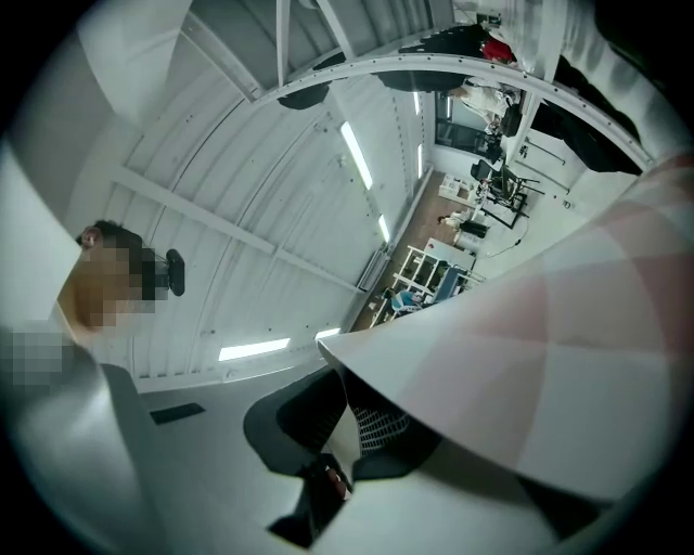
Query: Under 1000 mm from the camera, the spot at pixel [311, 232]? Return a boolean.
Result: False
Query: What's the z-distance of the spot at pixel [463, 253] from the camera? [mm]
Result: About 3733 mm
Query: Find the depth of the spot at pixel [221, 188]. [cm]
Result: About 114.7 cm
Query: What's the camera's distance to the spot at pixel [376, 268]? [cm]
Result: About 465.7 cm
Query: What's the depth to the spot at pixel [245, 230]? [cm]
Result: About 154.6 cm
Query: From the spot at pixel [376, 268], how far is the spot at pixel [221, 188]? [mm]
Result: About 4051 mm
